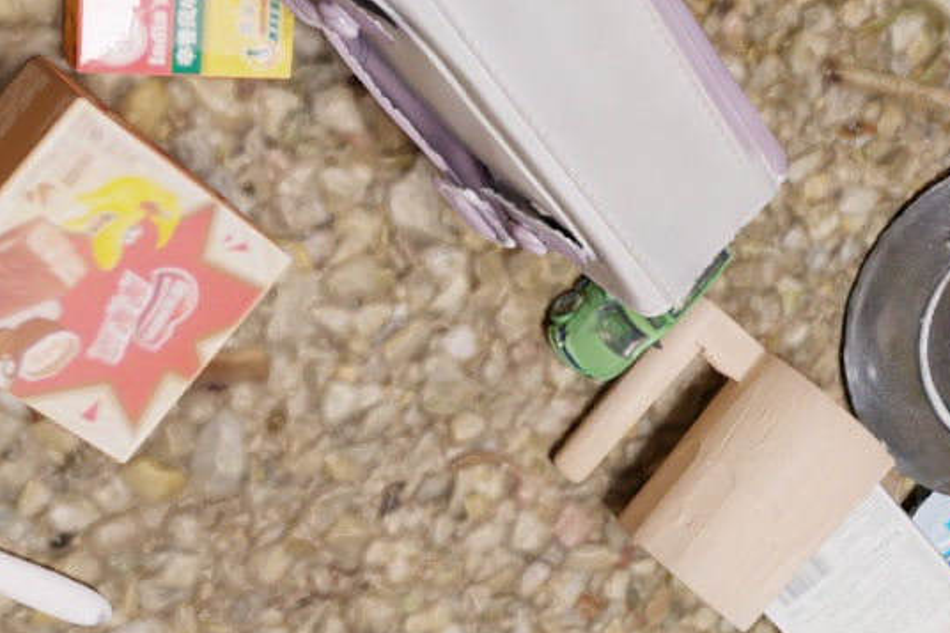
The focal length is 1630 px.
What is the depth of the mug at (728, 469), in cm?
73.9
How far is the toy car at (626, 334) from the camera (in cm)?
71.1
